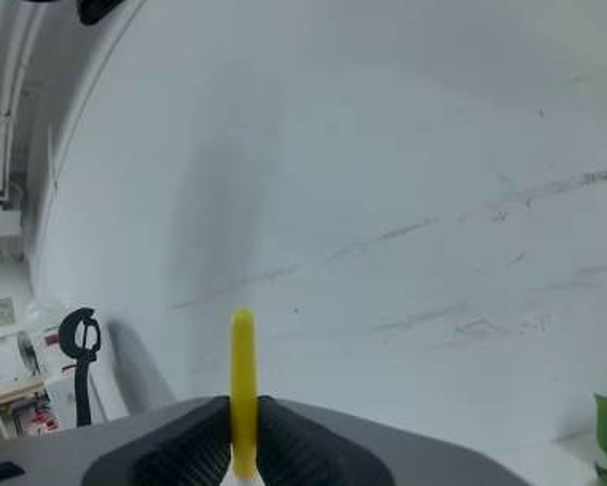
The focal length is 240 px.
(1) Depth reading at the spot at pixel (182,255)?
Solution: roughly 19.3 inches
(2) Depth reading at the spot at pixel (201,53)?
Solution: roughly 17.8 inches
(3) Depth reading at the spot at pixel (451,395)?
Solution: roughly 10.4 inches
